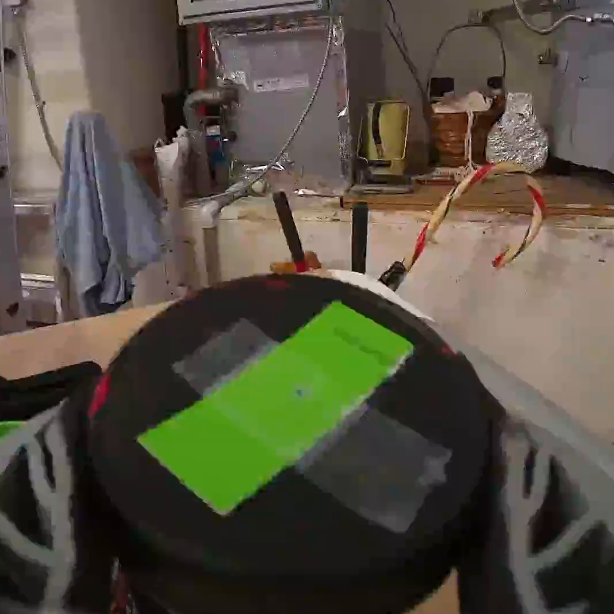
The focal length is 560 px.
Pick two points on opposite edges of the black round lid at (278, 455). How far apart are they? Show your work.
Real size ≈ 6.4 cm
Opposite edges: (88, 426), (481, 487)
Apparent size = sqrt((481 - 88)^2 + (487 - 426)^2) = 398 px
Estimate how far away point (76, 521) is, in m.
0.076
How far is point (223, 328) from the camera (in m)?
0.109
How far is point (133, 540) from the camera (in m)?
0.077
